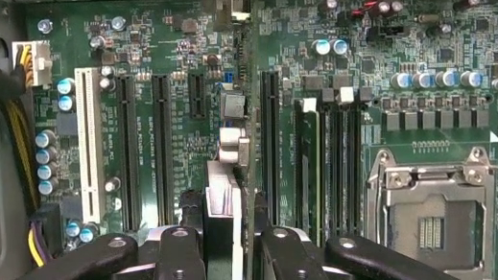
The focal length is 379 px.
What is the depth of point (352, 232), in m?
0.219
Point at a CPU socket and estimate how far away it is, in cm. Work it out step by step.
Position in the image: (438, 220)
Edge pixels: (366, 216), (492, 218)
Span in the image = sqrt((492 - 366)^2 + (218 - 216)^2) = 126 px
Actual span: about 7.7 cm
Depth = focal length * actual span / span in the image = 379 * 7.7 / 126 = 23.2 cm
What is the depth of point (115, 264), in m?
0.095
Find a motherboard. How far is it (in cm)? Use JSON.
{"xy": [172, 52], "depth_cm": 21.5}
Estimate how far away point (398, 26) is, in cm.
20.3
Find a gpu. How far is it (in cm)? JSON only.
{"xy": [228, 196], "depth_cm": 12.7}
